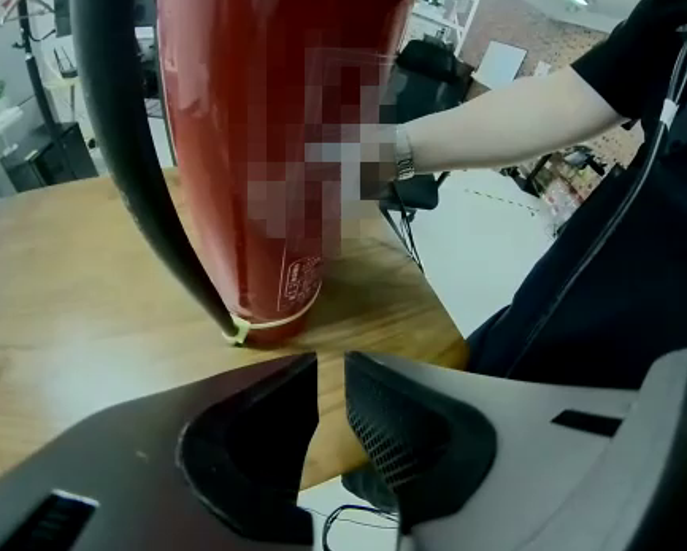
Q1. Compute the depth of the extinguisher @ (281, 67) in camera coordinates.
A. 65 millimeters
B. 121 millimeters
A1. A

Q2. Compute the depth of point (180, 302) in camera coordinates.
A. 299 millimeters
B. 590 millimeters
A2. A

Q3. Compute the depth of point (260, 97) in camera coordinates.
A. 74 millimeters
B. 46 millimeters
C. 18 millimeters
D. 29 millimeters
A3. A

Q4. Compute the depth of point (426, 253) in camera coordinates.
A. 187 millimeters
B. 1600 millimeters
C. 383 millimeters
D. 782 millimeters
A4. B

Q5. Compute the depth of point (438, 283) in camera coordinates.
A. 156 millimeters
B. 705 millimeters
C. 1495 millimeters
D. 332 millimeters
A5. C

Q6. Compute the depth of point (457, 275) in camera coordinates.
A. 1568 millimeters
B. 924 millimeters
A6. A

